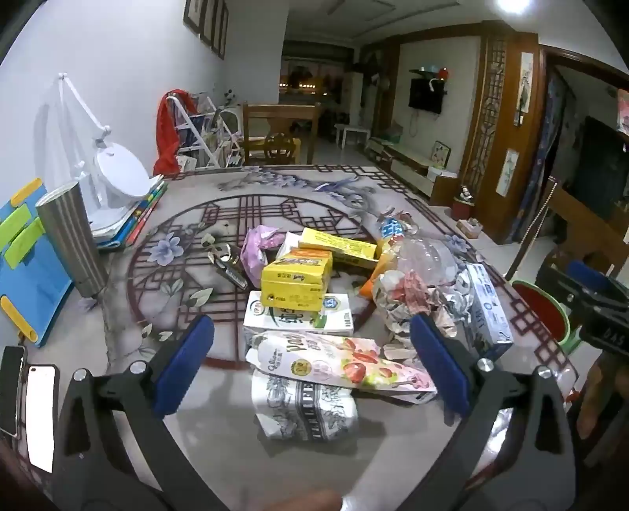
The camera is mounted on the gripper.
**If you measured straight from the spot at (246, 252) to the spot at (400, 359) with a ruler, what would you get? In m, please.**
Roughly 0.212 meters.

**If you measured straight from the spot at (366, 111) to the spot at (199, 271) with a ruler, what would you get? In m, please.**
Roughly 5.099 meters.

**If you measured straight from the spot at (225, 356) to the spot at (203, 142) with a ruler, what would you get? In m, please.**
Roughly 1.068 meters.

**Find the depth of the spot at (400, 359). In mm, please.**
Roughly 210 millimeters.

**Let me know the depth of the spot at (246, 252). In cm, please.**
Roughly 28.8 centimeters.

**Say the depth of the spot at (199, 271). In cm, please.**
Roughly 33.2 centimeters.

